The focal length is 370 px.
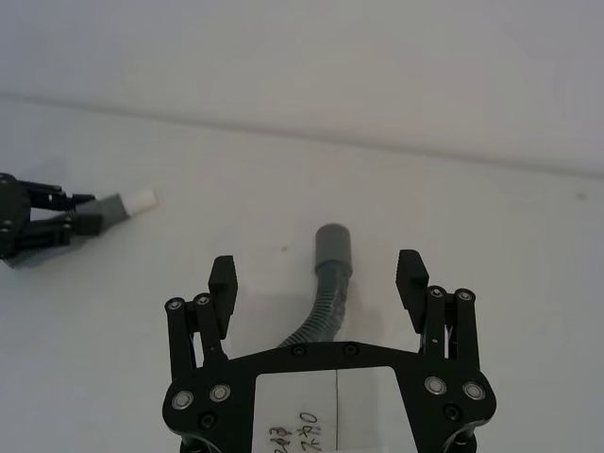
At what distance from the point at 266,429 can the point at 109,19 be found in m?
0.469

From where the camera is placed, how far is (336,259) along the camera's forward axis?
24.5 cm

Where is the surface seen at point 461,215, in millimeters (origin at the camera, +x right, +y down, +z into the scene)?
(140, -9, 330)

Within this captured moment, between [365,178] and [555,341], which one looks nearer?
[555,341]

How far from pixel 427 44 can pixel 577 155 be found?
17.4 cm

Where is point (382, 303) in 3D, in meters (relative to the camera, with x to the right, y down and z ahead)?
(0.059, 0.057, 0.276)

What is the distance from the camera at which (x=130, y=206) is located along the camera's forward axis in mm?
342

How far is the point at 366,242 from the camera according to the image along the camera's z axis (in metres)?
0.317

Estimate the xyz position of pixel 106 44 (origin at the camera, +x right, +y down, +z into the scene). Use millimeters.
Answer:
(-233, -214, 433)

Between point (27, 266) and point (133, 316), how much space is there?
0.118 meters

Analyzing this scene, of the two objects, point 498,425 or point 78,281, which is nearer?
point 498,425

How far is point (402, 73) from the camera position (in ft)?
1.132

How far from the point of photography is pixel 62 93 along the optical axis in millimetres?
512

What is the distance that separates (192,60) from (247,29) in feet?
0.277

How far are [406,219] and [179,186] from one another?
0.737ft

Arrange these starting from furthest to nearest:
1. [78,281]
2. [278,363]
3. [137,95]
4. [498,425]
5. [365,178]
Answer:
[137,95] → [365,178] → [78,281] → [498,425] → [278,363]

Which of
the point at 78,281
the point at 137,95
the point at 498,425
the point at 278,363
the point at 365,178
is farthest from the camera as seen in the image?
the point at 137,95

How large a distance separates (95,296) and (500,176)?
14.97 inches

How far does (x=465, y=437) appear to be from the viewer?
0.100 meters

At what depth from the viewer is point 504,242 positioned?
1.004 feet

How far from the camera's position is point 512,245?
30.2cm

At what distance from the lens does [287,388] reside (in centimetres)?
10.7
